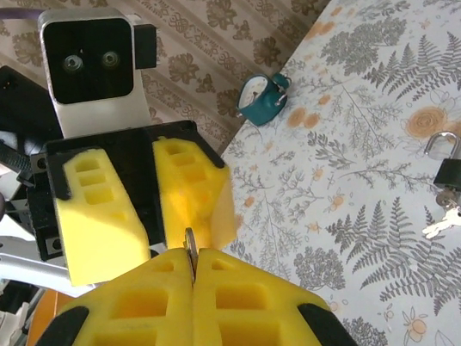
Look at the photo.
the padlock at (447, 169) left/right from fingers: right 24.5 cm
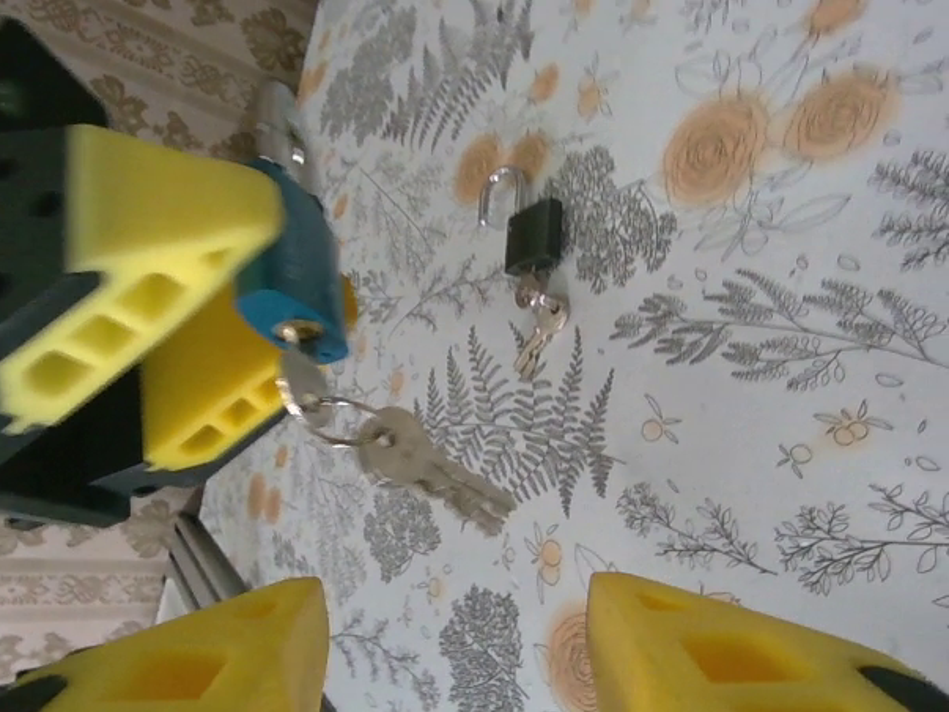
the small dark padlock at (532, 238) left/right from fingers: right 3.8 cm
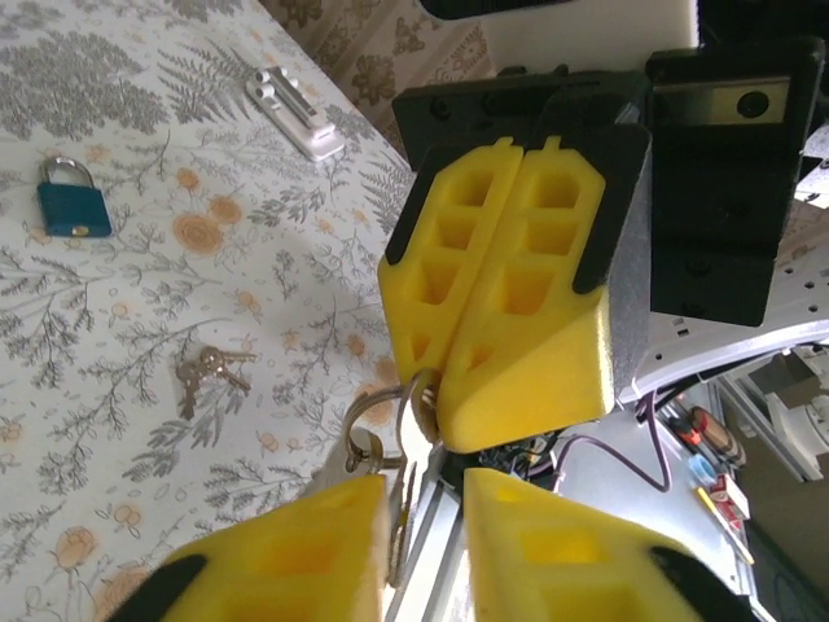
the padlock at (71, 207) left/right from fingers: left 23.4 cm
